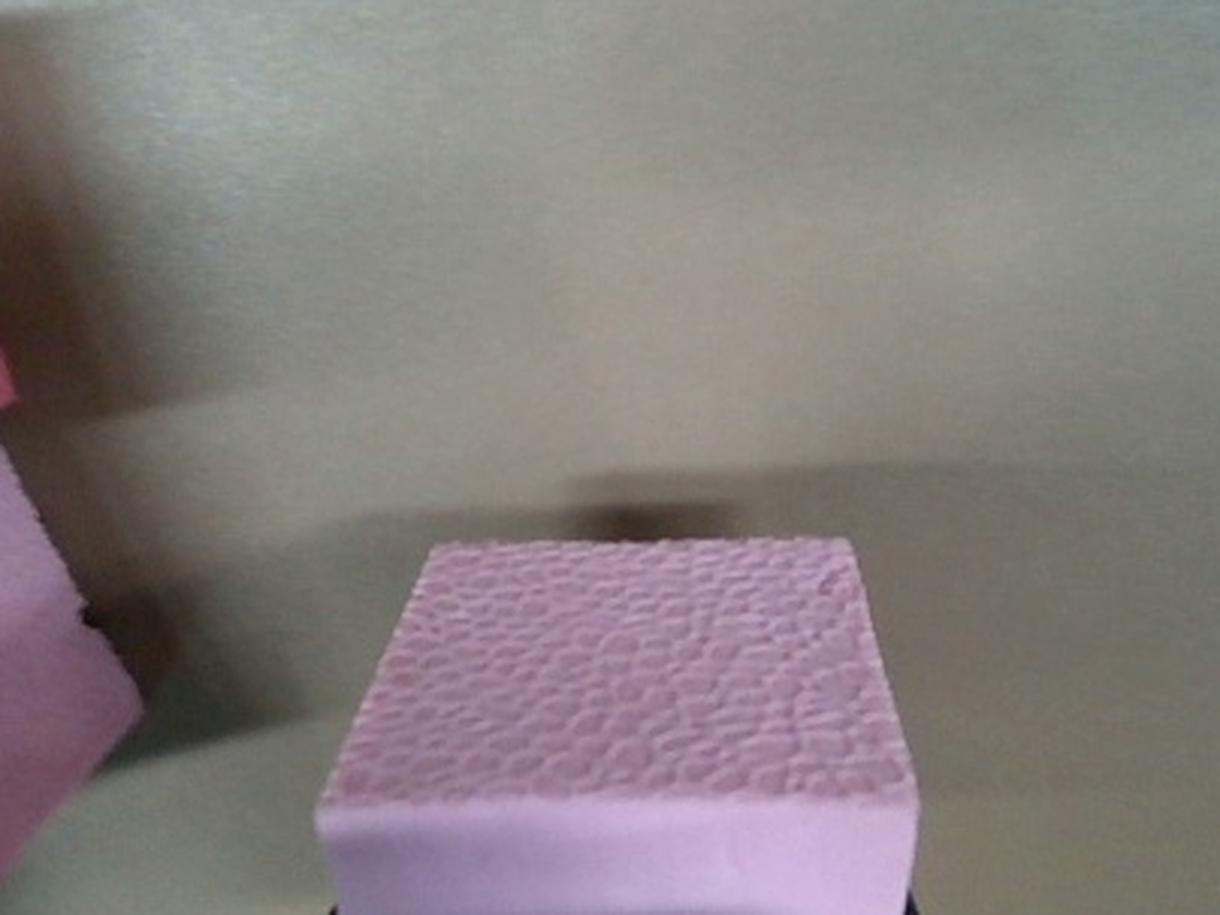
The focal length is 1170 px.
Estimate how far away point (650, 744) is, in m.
0.12
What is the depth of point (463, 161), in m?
0.18
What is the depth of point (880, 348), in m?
0.19
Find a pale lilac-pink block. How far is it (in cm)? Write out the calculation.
Location: (617, 813)
Endpoints: (333, 866), (910, 866)
Span in pixels = 910 - 333 = 577 px
Physical span ~ 5.9 cm
Distance from the camera = focal length * physical span / span in pixels = 1170 * 5.9 / 577 = 12.0 cm
